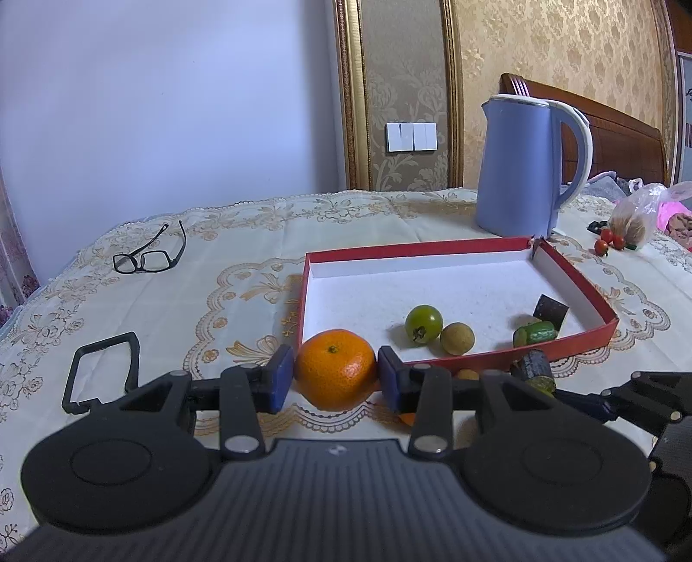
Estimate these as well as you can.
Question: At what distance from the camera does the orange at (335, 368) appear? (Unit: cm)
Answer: About 13.3 centimetres.

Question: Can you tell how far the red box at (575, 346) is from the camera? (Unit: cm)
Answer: About 22.7 centimetres.

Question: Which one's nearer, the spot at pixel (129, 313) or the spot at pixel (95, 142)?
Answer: The spot at pixel (129, 313).

